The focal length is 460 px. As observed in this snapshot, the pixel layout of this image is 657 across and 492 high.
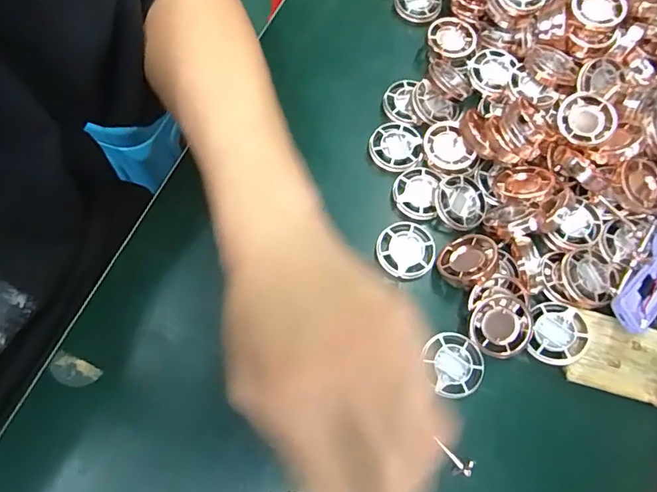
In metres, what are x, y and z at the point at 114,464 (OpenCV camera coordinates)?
(-0.129, 0.132, 0.280)

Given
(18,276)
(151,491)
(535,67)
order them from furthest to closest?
1. (535,67)
2. (18,276)
3. (151,491)

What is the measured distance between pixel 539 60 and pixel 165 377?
356 mm

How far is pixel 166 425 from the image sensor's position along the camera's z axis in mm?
291

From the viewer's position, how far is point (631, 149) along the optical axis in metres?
0.317

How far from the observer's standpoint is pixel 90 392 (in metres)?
0.291

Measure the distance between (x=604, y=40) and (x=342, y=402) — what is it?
1.149 feet

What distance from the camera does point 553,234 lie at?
311 mm

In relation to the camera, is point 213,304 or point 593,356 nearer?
point 593,356

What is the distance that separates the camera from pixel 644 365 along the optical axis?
0.953 feet

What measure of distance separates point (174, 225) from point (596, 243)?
0.292 meters

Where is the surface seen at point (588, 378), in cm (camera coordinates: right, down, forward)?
(16.1, 8.2, 28.7)

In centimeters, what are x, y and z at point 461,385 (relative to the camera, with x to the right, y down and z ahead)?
(8.2, 8.6, 28.6)

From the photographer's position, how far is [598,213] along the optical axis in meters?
0.321

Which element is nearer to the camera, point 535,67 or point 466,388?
point 466,388

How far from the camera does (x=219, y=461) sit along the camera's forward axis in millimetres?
283

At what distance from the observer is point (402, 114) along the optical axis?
0.357 m

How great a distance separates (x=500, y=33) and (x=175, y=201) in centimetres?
29.2

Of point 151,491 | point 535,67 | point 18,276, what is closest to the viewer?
point 151,491

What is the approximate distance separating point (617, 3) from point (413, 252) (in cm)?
25.2

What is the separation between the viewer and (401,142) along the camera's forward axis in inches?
13.78

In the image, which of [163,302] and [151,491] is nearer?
[151,491]

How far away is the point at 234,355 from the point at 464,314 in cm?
17.0
